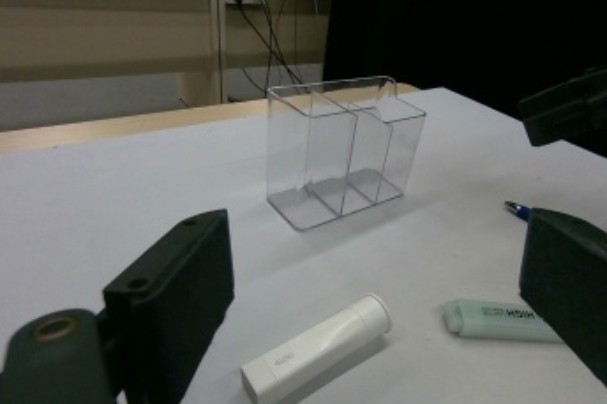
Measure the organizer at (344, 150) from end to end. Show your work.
Actual size ≈ 13.4 cm
Opposite edges: (267, 161), (418, 146)
Size in pixels = √((418 - 267)² + (161 - 146)²) = 152 px
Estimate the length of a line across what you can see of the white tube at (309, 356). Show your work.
Actual size ≈ 8.8 cm
Opposite edges: (248, 392), (387, 313)
Size in pixels = √((387 - 248)² + (392 - 313)²) = 160 px
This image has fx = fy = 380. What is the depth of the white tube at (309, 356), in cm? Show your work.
Depth = focal length · actual size / size in pixels = 380 · 8.8 / 160 = 20.9 cm
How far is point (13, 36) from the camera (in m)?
1.233
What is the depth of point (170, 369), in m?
0.067
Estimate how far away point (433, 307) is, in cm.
26.7
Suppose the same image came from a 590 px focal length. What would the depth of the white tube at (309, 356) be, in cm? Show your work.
Depth = focal length · actual size / size in pixels = 590 · 8.8 / 160 = 32.5 cm
